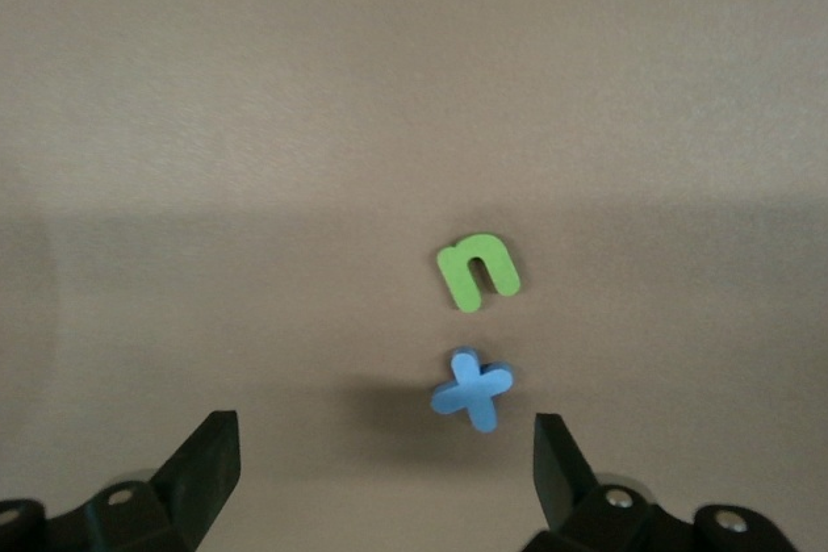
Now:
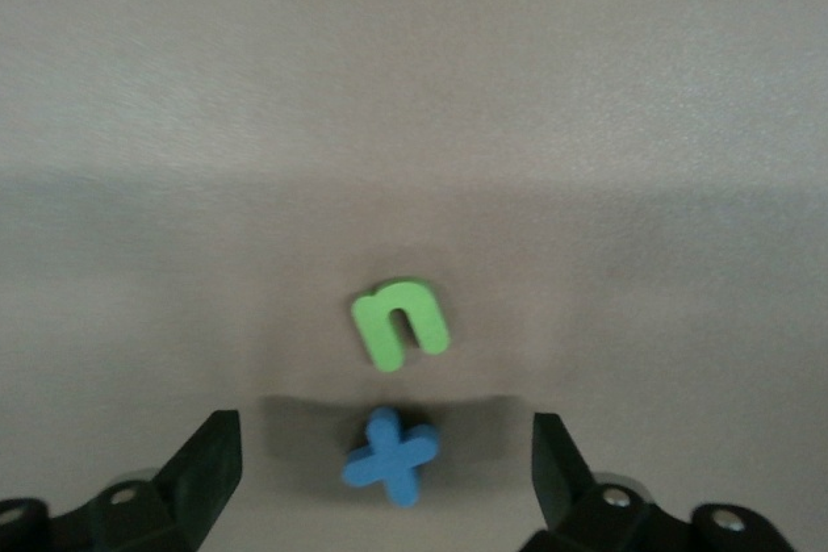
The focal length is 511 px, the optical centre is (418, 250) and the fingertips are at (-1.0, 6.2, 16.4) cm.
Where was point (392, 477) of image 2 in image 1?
[474, 405]
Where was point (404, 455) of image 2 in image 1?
[484, 386]
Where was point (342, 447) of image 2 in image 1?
[430, 380]
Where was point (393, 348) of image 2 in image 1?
[473, 292]
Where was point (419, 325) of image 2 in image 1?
[494, 270]
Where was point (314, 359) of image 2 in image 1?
[405, 305]
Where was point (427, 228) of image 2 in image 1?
[498, 190]
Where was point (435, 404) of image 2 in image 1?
[510, 341]
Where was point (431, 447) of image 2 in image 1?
[507, 379]
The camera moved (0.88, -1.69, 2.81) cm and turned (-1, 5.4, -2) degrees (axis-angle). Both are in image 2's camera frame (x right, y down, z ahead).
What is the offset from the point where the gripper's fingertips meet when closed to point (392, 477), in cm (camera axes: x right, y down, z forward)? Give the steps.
Same point in image 1: (474, 405)
Lens distortion: small
Without the rotation = (474, 405) rotated by (1, -5.4, 2) degrees = (420, 396)
Parallax in y = 396 - 477 = -81 px
Pixels from centre = 396 - 250 = 146 px
Depth = (focal length * move down - pixels from centre * move ahead) / parallax = (511 * (-1.69) - 146 * 2.81) / (-81) = (-863.59 - 410.26) / (-81) = -1273.85 / (-81) = 15.7 cm
Right of the camera = (x - centre x) * depth / focal length = (392 - 418) * 15.7 / 511 = -0.8 cm
Down from the camera = (y - centre y) * depth / focal length = (477 - 250) * 15.7 / 511 = 7.0 cm
Offset = (right, down, depth) - fingertips = (-0.8, 7.0, 15.7) - (-1.0, 6.2, 16.4) = (0.2, 0.8, -0.7) cm
Would the fingertips close on that exact spot? yes
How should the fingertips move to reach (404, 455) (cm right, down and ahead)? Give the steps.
Same point in image 1: (484, 386)
Lens distortion: small
Without the rotation = (484, 386) rotated by (1, -5.4, 2) degrees = (431, 377)
Parallax in y = 377 - 455 = -78 px
Pixels from centre = 377 - 250 = 127 px
Depth = (focal length * move down - pixels from centre * move ahead) / parallax = (511 * (-1.69) - 127 * 2.81) / (-78) = (-863.59 - 356.87) / (-78) = -1220.46 / (-78) = 15.6 cm
Right of the camera = (x - centre x) * depth / focal length = (404 - 418) * 15.6 / 511 = -0.4 cm
Down from the camera = (y - centre y) * depth / focal length = (455 - 250) * 15.6 / 511 = 6.3 cm
Offset = (right, down, depth) - fingertips = (-0.4, 6.3, 15.6) - (-1.0, 6.2, 16.4) = (0.6, 0.1, -0.8) cm
Would the fingertips close on that exact spot? yes
